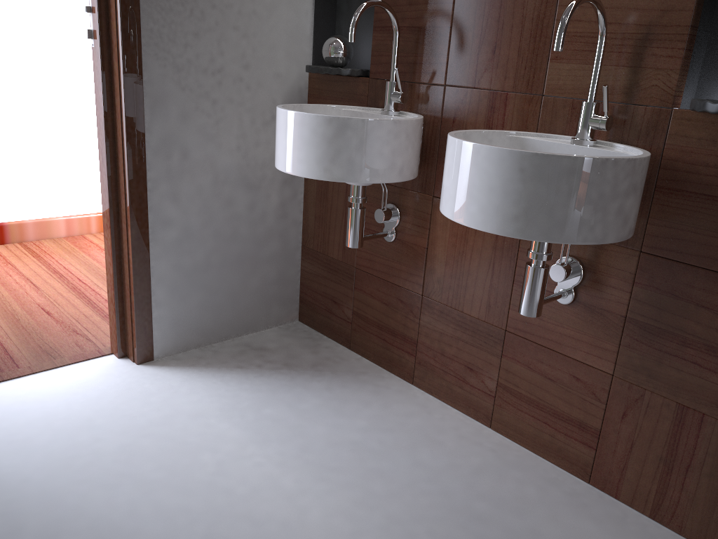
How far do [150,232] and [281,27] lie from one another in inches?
31.6

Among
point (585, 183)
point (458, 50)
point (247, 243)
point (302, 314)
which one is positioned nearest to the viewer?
point (585, 183)

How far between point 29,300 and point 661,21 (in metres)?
2.37

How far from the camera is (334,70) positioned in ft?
6.47

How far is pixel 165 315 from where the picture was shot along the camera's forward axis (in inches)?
81.9

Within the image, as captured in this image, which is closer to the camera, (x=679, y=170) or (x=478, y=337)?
(x=679, y=170)

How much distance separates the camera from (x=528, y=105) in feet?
5.15

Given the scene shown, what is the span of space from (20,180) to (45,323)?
117cm

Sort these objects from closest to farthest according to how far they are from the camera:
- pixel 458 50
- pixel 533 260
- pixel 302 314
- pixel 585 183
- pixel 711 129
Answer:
pixel 585 183, pixel 711 129, pixel 533 260, pixel 458 50, pixel 302 314

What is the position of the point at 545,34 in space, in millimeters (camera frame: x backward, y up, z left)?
(-1504, 567, -452)

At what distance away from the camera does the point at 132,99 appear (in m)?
1.80

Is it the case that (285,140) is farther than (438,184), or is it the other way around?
(438,184)

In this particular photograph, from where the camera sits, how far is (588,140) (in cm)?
140

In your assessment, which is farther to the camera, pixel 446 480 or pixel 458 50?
pixel 458 50

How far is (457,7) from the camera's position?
66.2 inches

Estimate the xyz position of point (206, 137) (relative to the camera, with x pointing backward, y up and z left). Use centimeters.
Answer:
(-200, 42, 49)

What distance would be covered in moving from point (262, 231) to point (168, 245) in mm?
362

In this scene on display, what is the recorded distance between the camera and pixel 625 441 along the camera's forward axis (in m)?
1.52

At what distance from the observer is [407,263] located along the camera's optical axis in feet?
6.50

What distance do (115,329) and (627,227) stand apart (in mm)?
1605

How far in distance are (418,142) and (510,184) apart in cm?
59

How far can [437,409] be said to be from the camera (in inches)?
75.8

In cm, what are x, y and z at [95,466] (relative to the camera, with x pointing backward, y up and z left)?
(-155, -49, 66)
